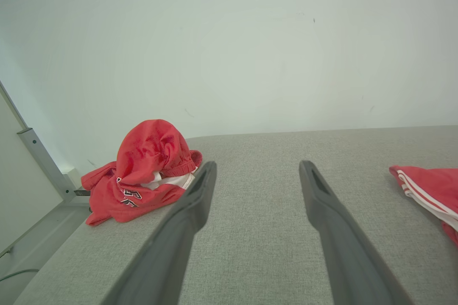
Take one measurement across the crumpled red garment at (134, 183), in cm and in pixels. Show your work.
Actual span ≈ 20.0 cm
Edge pixels: (91, 225), (183, 138)
Apparent span = √((183 - 91)² + (225 - 138)²) = 127 px
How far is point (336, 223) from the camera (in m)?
0.079
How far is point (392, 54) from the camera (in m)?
0.556
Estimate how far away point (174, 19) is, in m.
0.567
